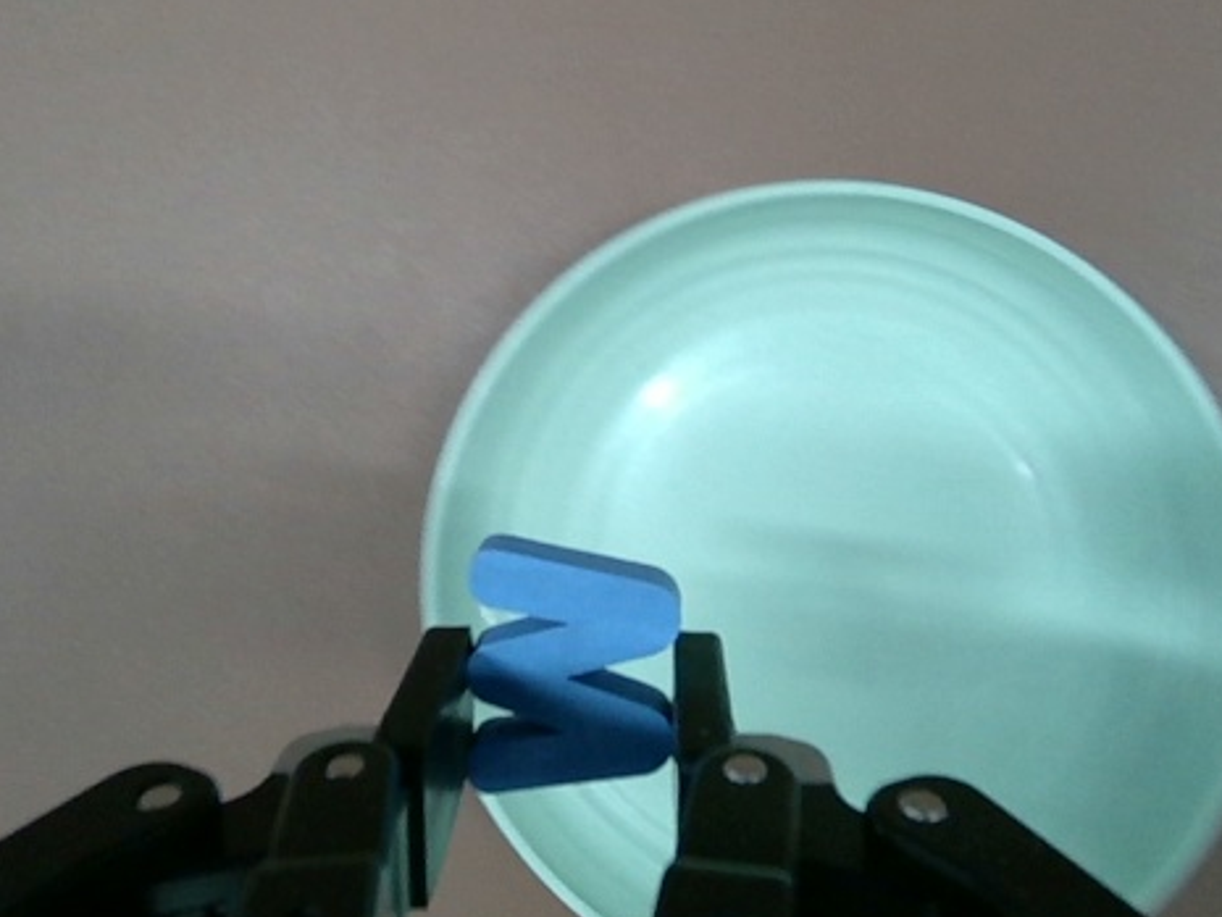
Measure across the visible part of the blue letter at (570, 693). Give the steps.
Actual size: about 3.4 cm
Edge pixels: (568, 783), (574, 549)
Size in the image = sqrt((574 - 568)^2 + (783 - 549)^2) = 234 px
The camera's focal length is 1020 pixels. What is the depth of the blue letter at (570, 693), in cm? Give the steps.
Distance = focal length * actual size / size in the image = 1020 * 3.4 / 234 = 14.8 cm
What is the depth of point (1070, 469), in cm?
25.3
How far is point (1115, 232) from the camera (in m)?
0.26
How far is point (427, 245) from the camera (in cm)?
29.0
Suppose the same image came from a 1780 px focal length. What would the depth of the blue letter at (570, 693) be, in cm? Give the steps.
Distance = focal length * actual size / size in the image = 1780 * 3.4 / 234 = 25.9 cm
